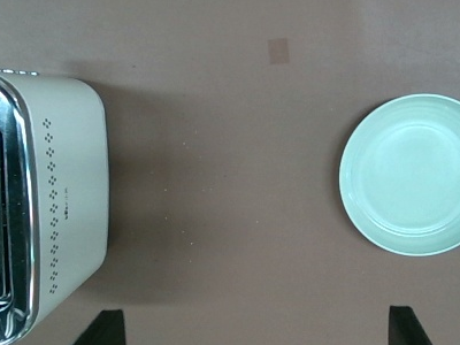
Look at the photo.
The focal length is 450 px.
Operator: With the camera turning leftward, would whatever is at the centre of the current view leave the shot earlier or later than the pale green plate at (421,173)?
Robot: later
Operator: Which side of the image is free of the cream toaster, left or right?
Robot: right
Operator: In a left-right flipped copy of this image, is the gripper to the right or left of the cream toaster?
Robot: left
